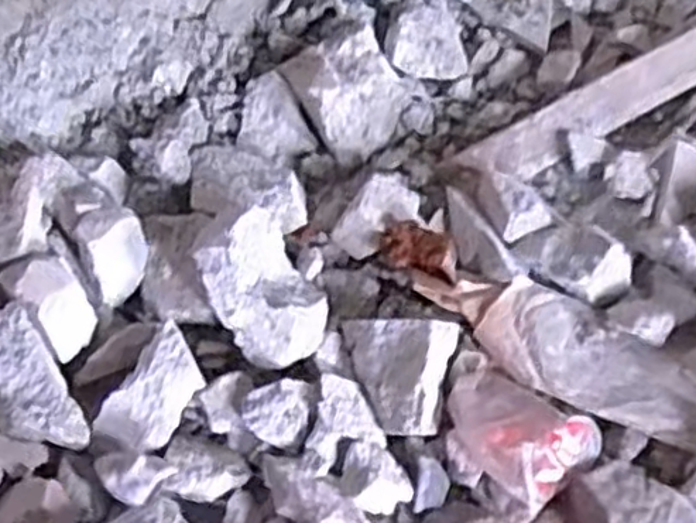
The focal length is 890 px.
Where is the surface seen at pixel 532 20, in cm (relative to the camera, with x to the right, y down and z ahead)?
(15.4, -20.0, 74.3)

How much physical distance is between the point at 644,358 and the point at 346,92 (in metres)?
0.28

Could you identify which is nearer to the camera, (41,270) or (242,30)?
(41,270)

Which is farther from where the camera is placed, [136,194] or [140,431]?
[136,194]

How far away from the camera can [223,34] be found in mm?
711

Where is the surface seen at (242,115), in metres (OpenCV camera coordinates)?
(-0.081, -0.112, 0.686)

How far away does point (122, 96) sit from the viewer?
0.67m

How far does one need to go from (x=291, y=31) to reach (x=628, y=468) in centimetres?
41.7

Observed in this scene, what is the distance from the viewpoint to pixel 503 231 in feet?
2.04

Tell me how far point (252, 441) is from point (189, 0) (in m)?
0.34

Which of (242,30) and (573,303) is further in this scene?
(242,30)

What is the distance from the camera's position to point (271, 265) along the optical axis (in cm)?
60.1

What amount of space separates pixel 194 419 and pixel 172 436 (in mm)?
25

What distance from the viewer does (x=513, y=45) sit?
737mm

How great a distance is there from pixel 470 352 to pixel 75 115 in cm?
33.8

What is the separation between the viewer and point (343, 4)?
709mm

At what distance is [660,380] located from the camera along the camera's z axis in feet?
1.95

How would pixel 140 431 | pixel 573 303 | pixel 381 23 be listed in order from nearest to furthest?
pixel 140 431 → pixel 573 303 → pixel 381 23

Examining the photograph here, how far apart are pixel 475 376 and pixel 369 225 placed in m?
0.13

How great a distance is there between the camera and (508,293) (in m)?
0.60

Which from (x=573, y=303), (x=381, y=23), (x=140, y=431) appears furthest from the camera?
(x=381, y=23)

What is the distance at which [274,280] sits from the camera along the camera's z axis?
0.59 m

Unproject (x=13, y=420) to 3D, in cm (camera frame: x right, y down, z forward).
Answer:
(-20.5, 9.7, 54.8)
